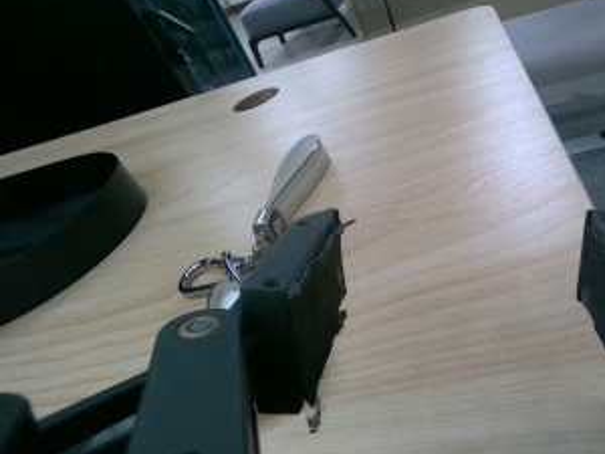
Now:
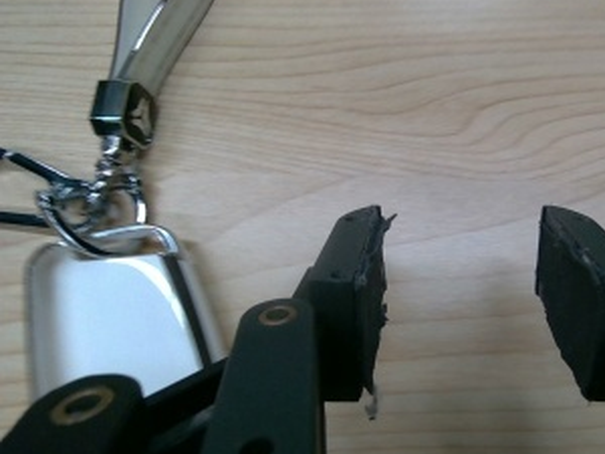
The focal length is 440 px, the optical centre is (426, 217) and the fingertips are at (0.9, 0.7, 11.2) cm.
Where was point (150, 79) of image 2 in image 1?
[285, 210]
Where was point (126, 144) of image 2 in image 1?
[269, 238]
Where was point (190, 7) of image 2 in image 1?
[311, 177]
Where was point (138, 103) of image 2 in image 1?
[276, 219]
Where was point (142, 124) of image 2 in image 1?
[277, 230]
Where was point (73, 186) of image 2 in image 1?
[238, 264]
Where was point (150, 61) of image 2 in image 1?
[287, 200]
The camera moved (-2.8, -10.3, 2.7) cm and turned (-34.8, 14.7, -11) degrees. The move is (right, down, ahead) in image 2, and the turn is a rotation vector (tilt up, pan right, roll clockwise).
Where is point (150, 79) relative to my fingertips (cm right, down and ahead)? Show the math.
In image 1: (285, 210)
Lens distortion: small
Corrected for the turn = (285, 210) rotated by (34.8, -14.7, 11) degrees = (118, -186)
Parallax in y = -186 - 79 = -265 px
Pixels from centre = -186 - 217 = -403 px
Depth = (focal length * move down - pixels from centre * move ahead) / parallax = (440 * (-10.3) - (-403) * 2.7) / (-265) = (-4532 - (-1088.1)) / (-265) = -3443.9 / (-265) = 13.0 cm
Right of the camera = (x - centre x) * depth / focal length = (150 - 426) * 13.0 / 440 = -8.2 cm
Down from the camera = (y - centre y) * depth / focal length = (79 - 217) * 13.0 / 440 = -4.1 cm
From the fingertips = (right, down, depth) - fingertips = (-8.2, -4.1, 13.0) - (0.9, 0.7, 11.2) = (-9.1, -4.8, 1.8) cm
Would closing now pinch that exact spot? no
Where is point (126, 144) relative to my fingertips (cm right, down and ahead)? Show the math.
In image 1: (269, 238)
Lens distortion: small
Corrected for the turn = (269, 238) rotated by (34.8, -14.7, 11) degrees = (97, -143)
Parallax in y = -143 - 144 = -287 px
Pixels from centre = -143 - 217 = -360 px
Depth = (focal length * move down - pixels from centre * move ahead) / parallax = (440 * (-10.3) - (-360) * 2.7) / (-287) = (-4532 - (-972)) / (-287) = -3560 / (-287) = 12.4 cm
Right of the camera: about -8.6 cm
Down from the camera: about -2.1 cm
From the fingertips = (right, down, depth) - fingertips = (-8.6, -2.1, 12.4) - (0.9, 0.7, 11.2) = (-9.5, -2.8, 1.2) cm
Would closing now pinch that exact spot? no
